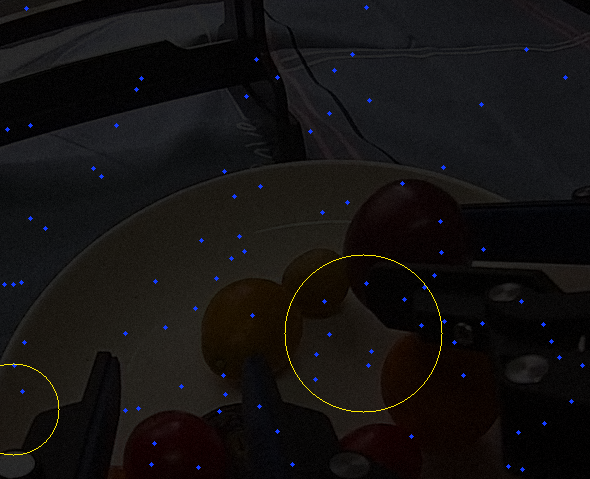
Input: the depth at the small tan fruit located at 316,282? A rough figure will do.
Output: 8 inches
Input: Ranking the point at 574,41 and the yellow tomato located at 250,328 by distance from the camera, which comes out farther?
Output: the point at 574,41
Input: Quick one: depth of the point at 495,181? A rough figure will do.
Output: 12 inches
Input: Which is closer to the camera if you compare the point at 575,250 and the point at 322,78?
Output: the point at 575,250
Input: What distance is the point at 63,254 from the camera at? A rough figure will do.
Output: 10 inches
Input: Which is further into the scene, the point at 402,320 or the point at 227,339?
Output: the point at 227,339
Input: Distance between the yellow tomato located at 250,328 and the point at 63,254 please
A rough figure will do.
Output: 5 inches
